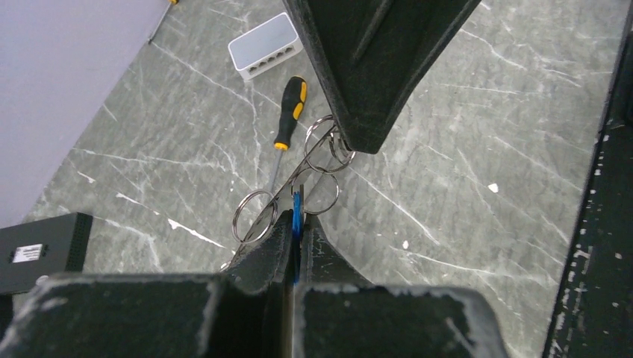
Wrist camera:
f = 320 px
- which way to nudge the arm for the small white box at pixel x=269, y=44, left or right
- My answer: left.
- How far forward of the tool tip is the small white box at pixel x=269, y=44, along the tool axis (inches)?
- Roughly 14.6 in.
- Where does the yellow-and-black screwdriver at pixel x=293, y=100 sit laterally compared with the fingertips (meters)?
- Should be 0.025 m left.
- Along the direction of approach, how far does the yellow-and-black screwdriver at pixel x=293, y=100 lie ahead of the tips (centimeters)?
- Estimated 25.9 cm.
